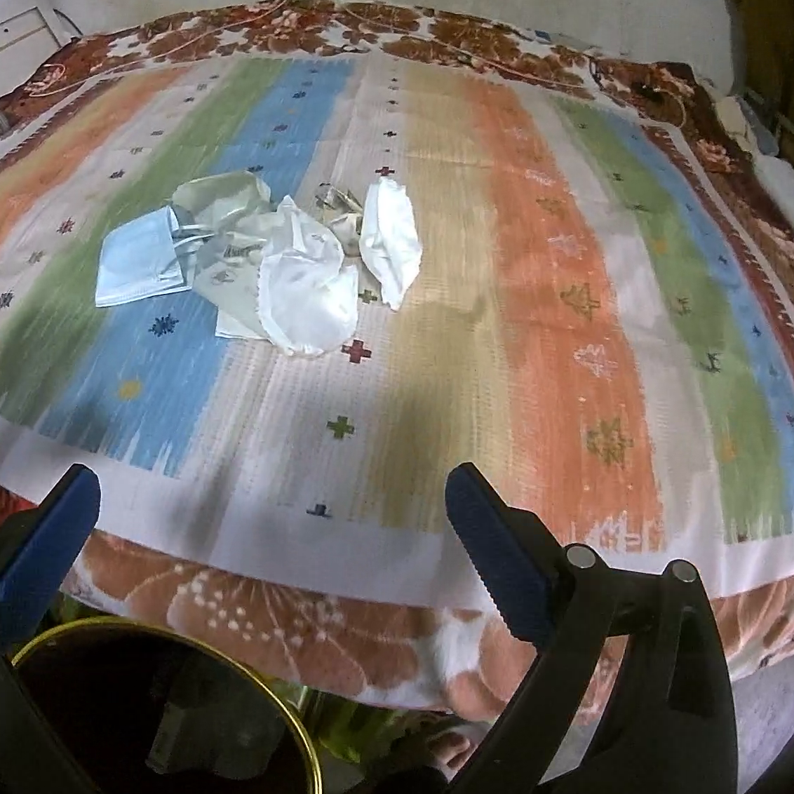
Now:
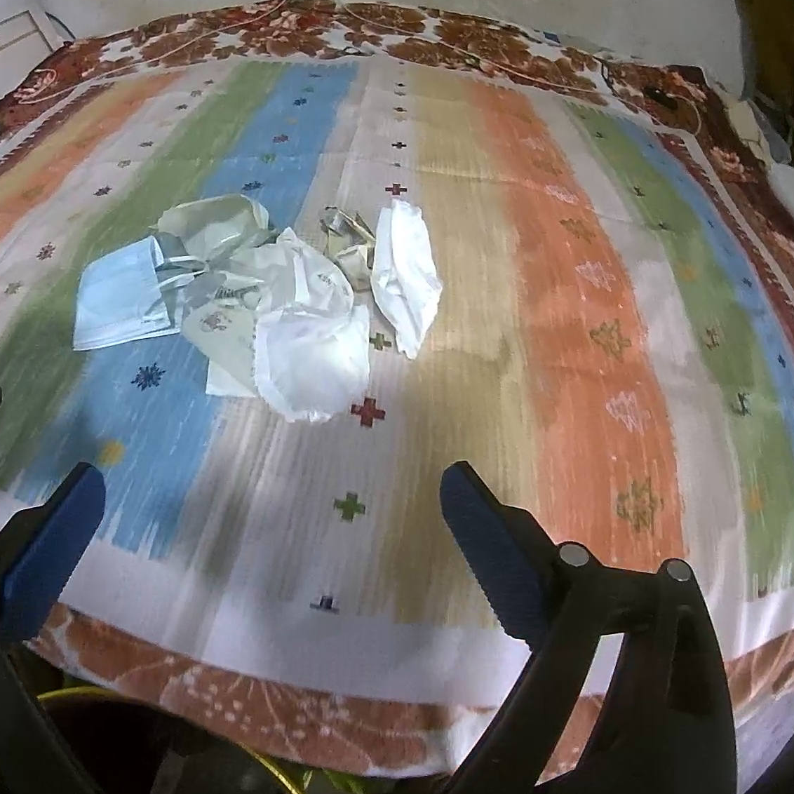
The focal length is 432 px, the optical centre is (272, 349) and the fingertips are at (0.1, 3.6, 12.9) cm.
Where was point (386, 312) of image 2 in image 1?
[372, 268]
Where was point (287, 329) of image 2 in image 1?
[286, 272]
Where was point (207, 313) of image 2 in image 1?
[216, 271]
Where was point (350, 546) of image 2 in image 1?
[341, 460]
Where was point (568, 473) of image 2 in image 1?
[538, 410]
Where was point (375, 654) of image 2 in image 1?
[365, 557]
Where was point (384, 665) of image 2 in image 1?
[374, 567]
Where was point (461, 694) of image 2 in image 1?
[445, 597]
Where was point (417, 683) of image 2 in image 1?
[404, 585]
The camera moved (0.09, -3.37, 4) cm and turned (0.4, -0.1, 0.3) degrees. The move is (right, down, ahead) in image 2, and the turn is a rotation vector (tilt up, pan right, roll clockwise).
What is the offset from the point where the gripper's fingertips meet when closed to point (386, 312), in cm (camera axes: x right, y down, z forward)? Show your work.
Match in image 1: (372, 268)
Lens distortion: too large to triangulate
Depth ≈ 27.5 cm
Right of the camera ≈ 7.5 cm
Down from the camera ≈ -2.4 cm
Offset = (right, down, depth) − fingertips = (7.5, -2.4, 27.5) − (0.1, 3.6, 12.9) = (7.4, -6.0, 14.6) cm
If I closed now, would that point be between the fingertips? no
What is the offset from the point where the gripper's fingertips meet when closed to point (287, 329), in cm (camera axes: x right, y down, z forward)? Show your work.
Match in image 1: (286, 272)
Lens distortion: small
Corrected for the turn = (286, 272) rotated by (-0.4, 0.1, -0.3) degrees = (286, 275)
Shift in y = 275 − 329 = -54 px
Pixels from centre = 275 − 349 = -74 px
Depth = (focal length × move down − pixels from centre × move ahead) / shift = (432 × (-3.37) − (-74) × 4) / (-54) = (-1455.84 − (-296)) / (-54) = -1159.84 / (-54) = 21.5 cm
Right of the camera = (x − centre x) × depth / focal length = (287 − 272) × 21.5 / 432 = 0.7 cm
Down from the camera = (y − centre y) × depth / focal length = (329 − 349) × 21.5 / 432 = -1.0 cm
Offset = (right, down, depth) − fingertips = (0.7, -1.0, 21.5) − (0.1, 3.6, 12.9) = (0.6, -4.6, 8.6) cm
If I closed now, would that point be between the fingertips? no
